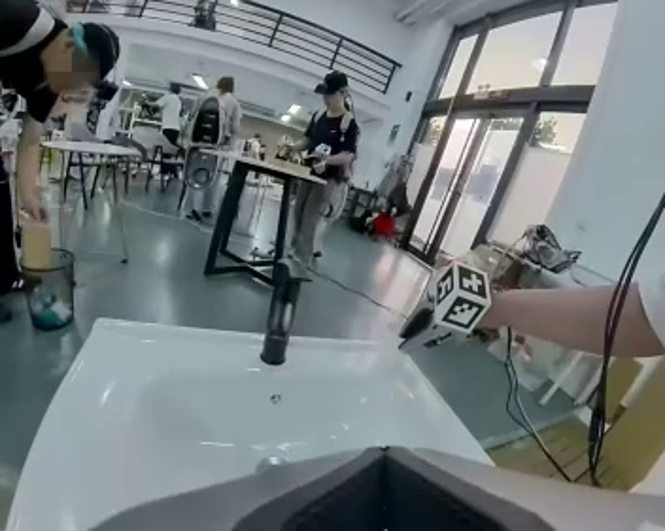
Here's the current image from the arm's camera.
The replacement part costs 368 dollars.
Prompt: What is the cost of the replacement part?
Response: The replacement part costs 368 dollars.

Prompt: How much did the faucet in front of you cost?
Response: I can't tell the faucet's price from this picture.

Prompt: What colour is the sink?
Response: White.

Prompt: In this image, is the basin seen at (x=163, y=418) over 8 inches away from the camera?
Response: yes

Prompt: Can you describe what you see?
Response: I see a white sink with a dark faucet in a large room, with several people, tables and tall glass doors beyond it, and an arm reaching in from the right with a black-and-white patterned cube near its hand.

